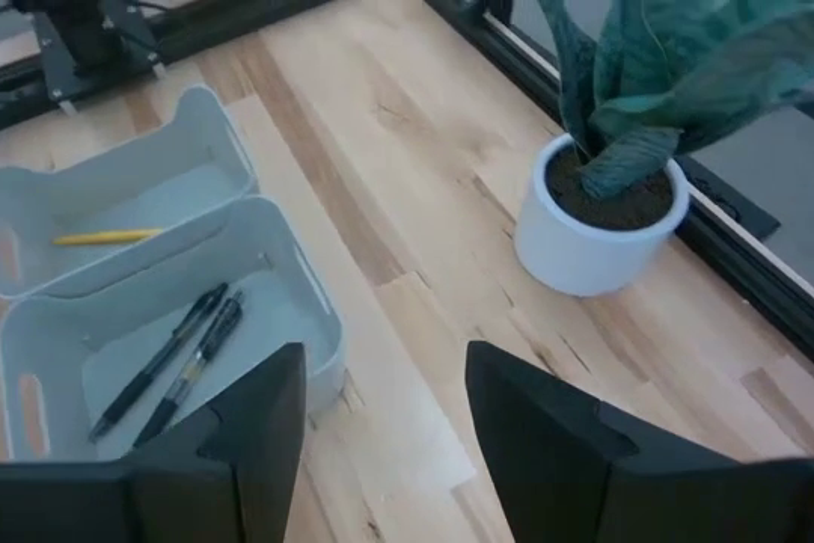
Is the separation between the yellow pencil and the tool tip below 57 cm? Answer yes or no. Answer: yes
Fingertips to the white pot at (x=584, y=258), what's the distance (cm)? Roughly is fine. Answer: 26 cm in a straight line.
on the wrist cam picture how far up or down is the potted plant from where the fingers aim
Report lengths in cm. Roughly is fine. Answer: Looks like 6 cm up.
Need to know: does aligning with the potted plant require a leftward move of the jaws? Answer yes or no. Answer: no
Forward distance along the tool axis, fingertips to the potted plant (cm)? Roughly is fine. Answer: The potted plant: 11 cm.
